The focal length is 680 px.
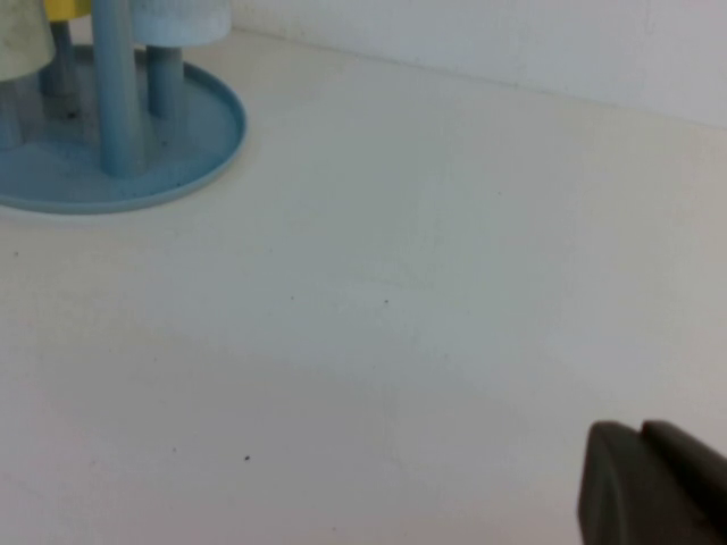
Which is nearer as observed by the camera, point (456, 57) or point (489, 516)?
point (489, 516)

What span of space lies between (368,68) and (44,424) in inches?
15.52

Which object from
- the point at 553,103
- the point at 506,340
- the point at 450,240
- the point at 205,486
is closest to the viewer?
the point at 205,486

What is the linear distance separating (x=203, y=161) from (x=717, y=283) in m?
0.31

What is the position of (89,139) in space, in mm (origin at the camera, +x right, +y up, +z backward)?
(-163, 92, -418)

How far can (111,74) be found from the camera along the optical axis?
14.28 inches

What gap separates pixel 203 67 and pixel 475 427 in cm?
35.8

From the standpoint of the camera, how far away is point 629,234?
1.404 ft

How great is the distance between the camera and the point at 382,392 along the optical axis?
0.995 feet

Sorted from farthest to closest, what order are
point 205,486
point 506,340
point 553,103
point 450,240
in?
point 553,103, point 450,240, point 506,340, point 205,486

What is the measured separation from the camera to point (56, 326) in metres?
0.30

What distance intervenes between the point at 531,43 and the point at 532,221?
0.20 meters

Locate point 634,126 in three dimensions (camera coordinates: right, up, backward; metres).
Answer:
(0.220, 0.130, -0.546)

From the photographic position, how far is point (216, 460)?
0.27m

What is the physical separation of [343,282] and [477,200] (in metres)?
0.13

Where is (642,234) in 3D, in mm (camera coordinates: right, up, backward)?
(178, 35, -430)

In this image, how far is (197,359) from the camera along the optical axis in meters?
0.30

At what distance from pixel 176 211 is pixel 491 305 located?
18.0 centimetres

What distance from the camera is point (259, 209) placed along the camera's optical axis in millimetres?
393

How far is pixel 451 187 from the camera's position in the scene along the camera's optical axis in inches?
17.34

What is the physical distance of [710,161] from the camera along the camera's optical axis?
0.52 m

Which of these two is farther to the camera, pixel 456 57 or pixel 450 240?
pixel 456 57

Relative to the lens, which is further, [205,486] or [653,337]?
[653,337]
